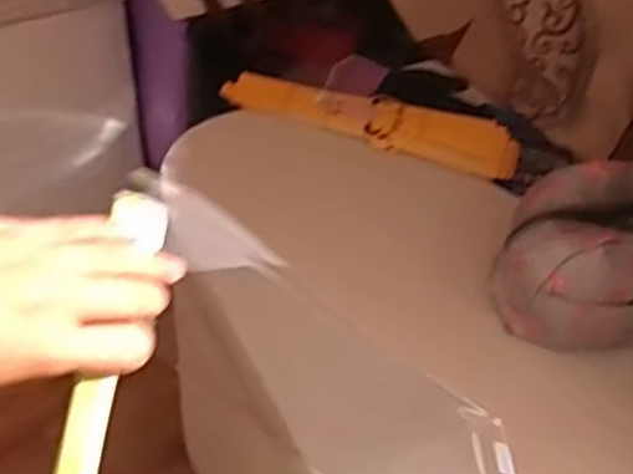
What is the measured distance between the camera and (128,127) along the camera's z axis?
55.14 inches

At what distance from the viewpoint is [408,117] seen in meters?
1.034

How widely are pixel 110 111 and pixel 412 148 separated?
0.606 meters

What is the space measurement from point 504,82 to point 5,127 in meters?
0.794

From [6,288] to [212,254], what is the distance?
0.577 meters

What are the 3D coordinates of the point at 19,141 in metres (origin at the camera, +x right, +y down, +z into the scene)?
(-0.496, -0.159, 1.337)

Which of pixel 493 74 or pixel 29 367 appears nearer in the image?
pixel 29 367

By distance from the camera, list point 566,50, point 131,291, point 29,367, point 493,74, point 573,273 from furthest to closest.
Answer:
point 493,74 > point 566,50 > point 573,273 > point 131,291 > point 29,367

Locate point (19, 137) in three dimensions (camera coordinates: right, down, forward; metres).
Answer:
(-0.494, -0.165, 1.331)

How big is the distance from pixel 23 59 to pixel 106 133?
196mm

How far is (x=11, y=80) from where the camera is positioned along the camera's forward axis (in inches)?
49.89

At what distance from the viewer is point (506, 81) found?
1110 mm

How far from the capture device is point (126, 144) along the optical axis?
1.414 meters

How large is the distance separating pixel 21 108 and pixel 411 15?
641 millimetres

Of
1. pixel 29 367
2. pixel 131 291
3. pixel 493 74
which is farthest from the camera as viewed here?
pixel 493 74

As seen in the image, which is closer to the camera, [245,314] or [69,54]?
[245,314]

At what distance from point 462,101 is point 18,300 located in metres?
0.844

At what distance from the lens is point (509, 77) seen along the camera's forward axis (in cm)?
111.0

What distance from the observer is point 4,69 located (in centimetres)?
125.0

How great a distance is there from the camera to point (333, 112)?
1.041 m

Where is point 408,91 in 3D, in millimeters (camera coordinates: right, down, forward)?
(124, -196, 1082)

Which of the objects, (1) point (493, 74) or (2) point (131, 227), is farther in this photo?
(1) point (493, 74)

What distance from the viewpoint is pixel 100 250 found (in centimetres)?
34.7
